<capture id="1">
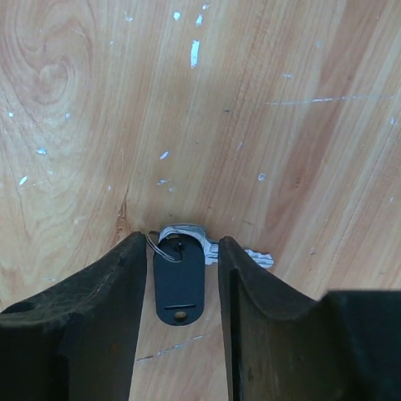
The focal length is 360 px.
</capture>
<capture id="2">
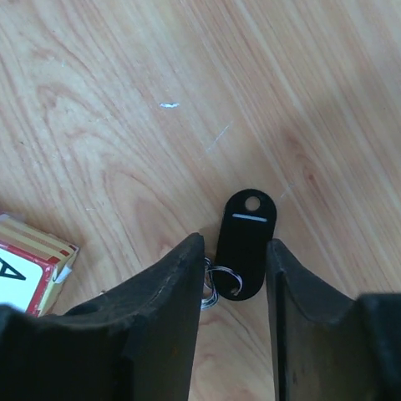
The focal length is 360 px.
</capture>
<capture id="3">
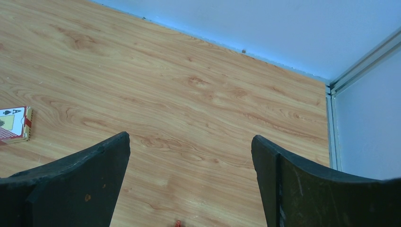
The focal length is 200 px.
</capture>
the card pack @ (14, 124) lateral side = left
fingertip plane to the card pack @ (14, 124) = 14 centimetres
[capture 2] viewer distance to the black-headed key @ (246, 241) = 15 centimetres
